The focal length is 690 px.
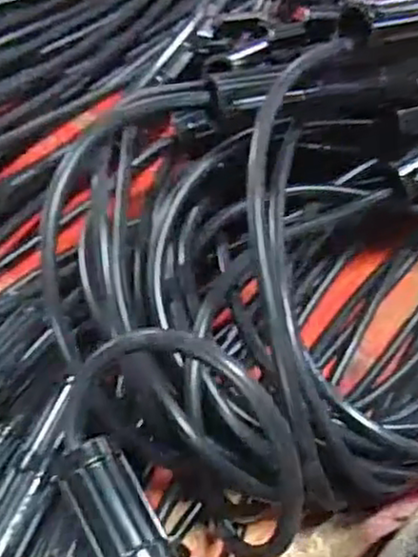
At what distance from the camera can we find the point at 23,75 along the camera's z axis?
0.583m

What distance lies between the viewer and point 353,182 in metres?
0.464

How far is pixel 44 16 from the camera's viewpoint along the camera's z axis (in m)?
0.667

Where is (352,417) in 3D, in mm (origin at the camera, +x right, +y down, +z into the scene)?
(78, 76, 365)

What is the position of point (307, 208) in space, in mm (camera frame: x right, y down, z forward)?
(66, -45, 467)

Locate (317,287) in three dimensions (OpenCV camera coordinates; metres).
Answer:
(0.077, 0.007, 0.485)

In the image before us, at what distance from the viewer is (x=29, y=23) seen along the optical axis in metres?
0.660

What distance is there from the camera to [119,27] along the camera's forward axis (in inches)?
25.35

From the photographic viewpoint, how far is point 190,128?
0.459 metres

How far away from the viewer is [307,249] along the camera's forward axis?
1.627 feet

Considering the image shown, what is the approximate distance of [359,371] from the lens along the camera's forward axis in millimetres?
455

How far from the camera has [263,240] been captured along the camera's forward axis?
32.3cm
